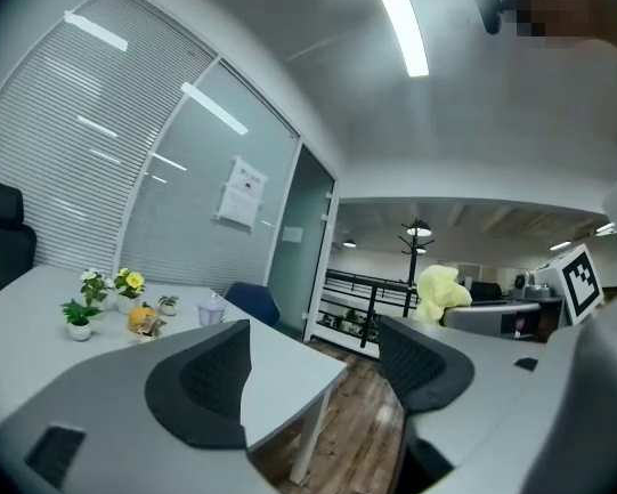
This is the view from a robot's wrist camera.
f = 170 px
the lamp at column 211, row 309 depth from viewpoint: 0.39 m
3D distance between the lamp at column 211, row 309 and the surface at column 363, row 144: 3.06 m
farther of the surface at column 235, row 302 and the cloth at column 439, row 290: The surface at column 235, row 302
